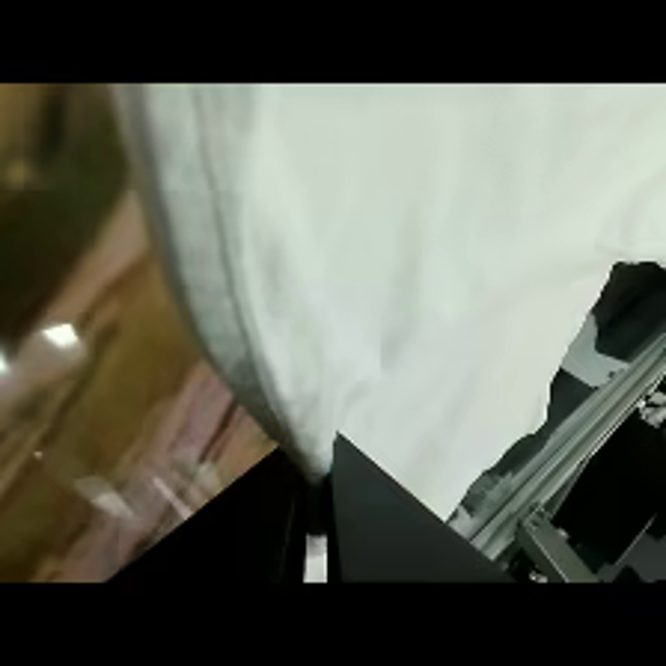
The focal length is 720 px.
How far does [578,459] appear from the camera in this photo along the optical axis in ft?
2.000

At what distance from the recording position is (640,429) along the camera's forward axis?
2.175ft

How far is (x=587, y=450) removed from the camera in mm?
617

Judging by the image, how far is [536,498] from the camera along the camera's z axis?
22.60 inches

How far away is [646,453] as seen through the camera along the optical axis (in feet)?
2.152

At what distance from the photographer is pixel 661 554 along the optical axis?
654 millimetres
